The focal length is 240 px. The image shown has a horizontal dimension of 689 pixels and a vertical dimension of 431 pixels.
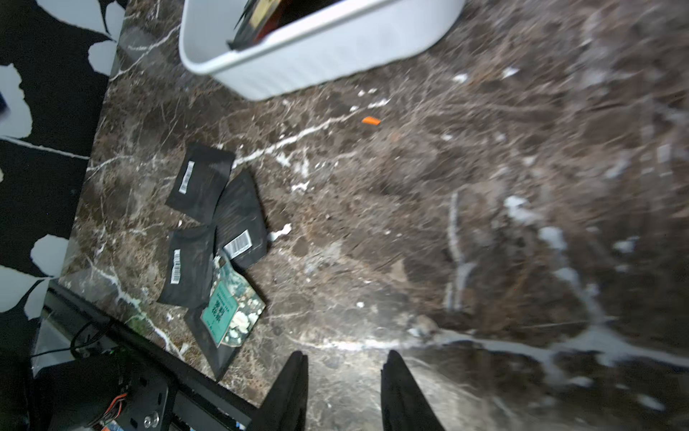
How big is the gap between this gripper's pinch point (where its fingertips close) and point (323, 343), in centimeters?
9.7

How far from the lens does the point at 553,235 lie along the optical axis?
13.4 centimetres

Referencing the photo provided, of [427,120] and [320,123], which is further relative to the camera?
[320,123]

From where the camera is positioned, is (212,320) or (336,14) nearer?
(336,14)

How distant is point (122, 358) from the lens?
0.275 metres

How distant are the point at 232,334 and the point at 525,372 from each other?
8.61 inches

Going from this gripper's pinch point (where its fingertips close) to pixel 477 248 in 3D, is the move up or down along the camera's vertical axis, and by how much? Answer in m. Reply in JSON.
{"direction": "up", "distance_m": 0.035}

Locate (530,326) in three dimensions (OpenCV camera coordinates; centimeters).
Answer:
(10.5, 5.4, 13.3)

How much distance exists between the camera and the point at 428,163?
0.169m

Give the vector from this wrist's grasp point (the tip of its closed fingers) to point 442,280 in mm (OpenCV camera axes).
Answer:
(65, -15, 60)

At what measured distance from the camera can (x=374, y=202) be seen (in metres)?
0.183

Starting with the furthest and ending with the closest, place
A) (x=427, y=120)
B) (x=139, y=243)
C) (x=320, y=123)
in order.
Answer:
1. (x=139, y=243)
2. (x=320, y=123)
3. (x=427, y=120)

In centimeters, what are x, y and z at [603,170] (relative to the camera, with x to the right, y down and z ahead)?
(14.0, -2.5, 12.9)

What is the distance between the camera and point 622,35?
13.3cm

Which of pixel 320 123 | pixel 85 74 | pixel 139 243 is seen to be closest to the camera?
pixel 320 123

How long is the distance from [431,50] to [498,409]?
0.222m

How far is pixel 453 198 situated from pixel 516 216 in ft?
0.119

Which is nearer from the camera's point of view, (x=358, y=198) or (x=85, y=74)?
(x=358, y=198)

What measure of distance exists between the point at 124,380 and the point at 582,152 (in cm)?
43.9

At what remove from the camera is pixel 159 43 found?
38.2cm

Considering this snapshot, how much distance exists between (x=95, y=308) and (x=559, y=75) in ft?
1.844

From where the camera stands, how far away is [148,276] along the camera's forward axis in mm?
302

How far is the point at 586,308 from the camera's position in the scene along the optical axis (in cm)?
12.4

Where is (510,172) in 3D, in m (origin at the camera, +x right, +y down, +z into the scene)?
(0.104, -0.028, 0.147)

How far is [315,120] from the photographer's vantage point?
219 mm

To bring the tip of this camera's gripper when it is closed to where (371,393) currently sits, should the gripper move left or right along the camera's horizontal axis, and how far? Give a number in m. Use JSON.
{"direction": "right", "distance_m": 0.020}

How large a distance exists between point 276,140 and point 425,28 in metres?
0.150
